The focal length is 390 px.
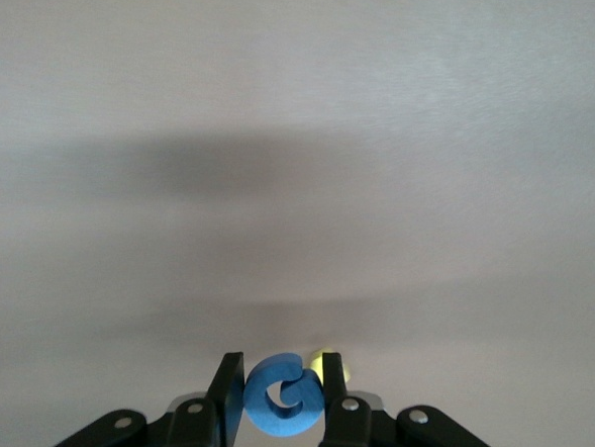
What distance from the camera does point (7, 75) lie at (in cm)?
19.2

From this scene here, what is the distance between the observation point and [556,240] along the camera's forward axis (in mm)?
198

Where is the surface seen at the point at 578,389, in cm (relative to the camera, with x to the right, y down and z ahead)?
(16.2, 9.6, 21.7)

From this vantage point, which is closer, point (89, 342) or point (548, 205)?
point (548, 205)

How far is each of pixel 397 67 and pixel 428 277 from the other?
4.21 inches

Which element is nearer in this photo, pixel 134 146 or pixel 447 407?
pixel 134 146

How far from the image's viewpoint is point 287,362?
0.487 ft

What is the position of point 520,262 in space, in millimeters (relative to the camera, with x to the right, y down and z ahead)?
(118, 21, 201)

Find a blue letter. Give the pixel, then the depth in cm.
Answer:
(282,394), 15.0 cm

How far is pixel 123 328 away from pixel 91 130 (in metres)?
0.108

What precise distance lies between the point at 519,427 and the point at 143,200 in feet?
0.822

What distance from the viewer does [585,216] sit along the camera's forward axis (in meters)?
0.194

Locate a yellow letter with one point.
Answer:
[318,364]

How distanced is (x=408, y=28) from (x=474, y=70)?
3.6 cm

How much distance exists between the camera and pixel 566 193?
192 millimetres

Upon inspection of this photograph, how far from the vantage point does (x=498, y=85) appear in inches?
7.17

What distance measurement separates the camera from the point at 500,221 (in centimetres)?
19.7

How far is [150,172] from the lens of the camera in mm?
200

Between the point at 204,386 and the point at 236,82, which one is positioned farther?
the point at 204,386
